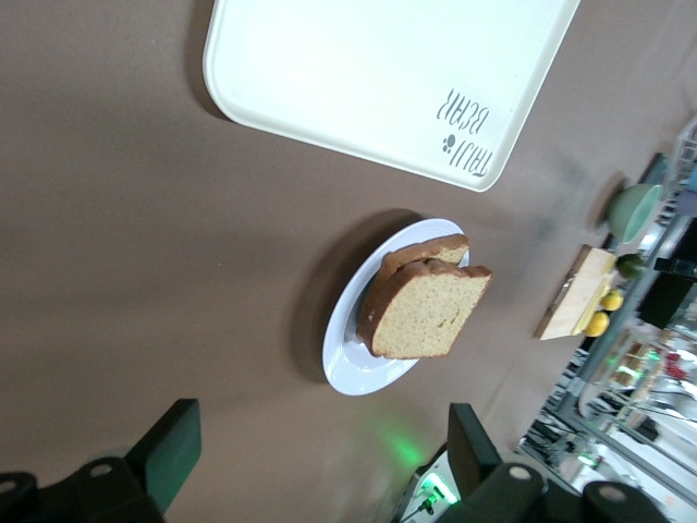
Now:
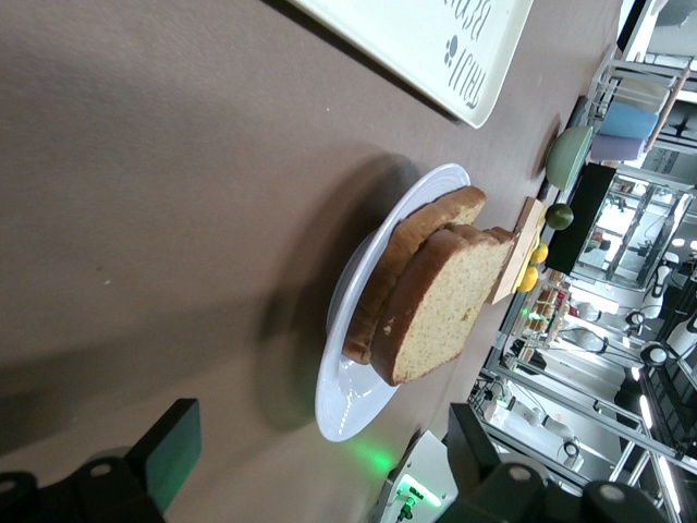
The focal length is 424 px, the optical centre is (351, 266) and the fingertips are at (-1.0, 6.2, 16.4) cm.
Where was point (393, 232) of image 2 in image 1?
[383, 259]
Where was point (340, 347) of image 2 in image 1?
[343, 323]
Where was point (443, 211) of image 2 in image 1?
[425, 250]
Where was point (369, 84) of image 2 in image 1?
[374, 171]
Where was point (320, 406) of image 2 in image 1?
[327, 361]
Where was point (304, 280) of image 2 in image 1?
[328, 280]
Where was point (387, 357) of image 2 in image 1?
[368, 335]
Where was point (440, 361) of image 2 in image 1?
[422, 353]
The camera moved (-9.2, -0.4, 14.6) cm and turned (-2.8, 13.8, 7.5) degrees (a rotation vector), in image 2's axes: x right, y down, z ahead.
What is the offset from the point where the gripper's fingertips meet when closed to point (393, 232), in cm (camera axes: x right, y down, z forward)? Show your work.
Match in image 1: (383, 259)
Lens distortion: small
Without the rotation = (383, 259) rotated by (2.8, -13.8, -7.5) degrees = (278, 241)
Shift in x = 278 - 393 = -115 px
Pixels from centre = 278 - 351 = -73 px
Depth = (focal length · move right - pixels from centre · move ahead) / shift = (424 · (-9.2) - (-73) · 14.6) / (-115) = (-3900.8 - (-1065.8)) / (-115) = -2835 / (-115) = 24.7 cm
Right of the camera = (x - centre x) · depth / focal length = (393 - 351) · 24.7 / 424 = 2.4 cm
Down from the camera = (y - centre y) · depth / focal length = (232 - 266) · 24.7 / 424 = -2.0 cm
From the fingertips = (right, down, depth) - fingertips = (2.4, -2.0, 24.7) - (-1.0, 6.2, 16.4) = (3.4, -8.2, 8.3) cm
Between the fingers? no
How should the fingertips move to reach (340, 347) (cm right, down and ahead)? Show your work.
Match in image 1: (343, 323)
Lens distortion: small
Without the rotation = (343, 323) rotated by (2.8, -13.8, -7.5) degrees = (245, 311)
Shift in x = 245 - 340 = -95 px
Pixels from centre = 245 - 351 = -106 px
Depth = (focal length · move right - pixels from centre · move ahead) / shift = (424 · (-9.2) - (-106) · 14.6) / (-95) = (-3900.8 - (-1547.6)) / (-95) = -2353.2 / (-95) = 24.8 cm
Right of the camera = (x - centre x) · depth / focal length = (340 - 351) · 24.8 / 424 = -0.6 cm
Down from the camera = (y - centre y) · depth / focal length = (347 - 266) · 24.8 / 424 = 4.7 cm
From the fingertips = (right, down, depth) - fingertips = (-0.6, 4.7, 24.8) - (-1.0, 6.2, 16.4) = (0.4, -1.5, 8.4) cm
Between the fingers? no
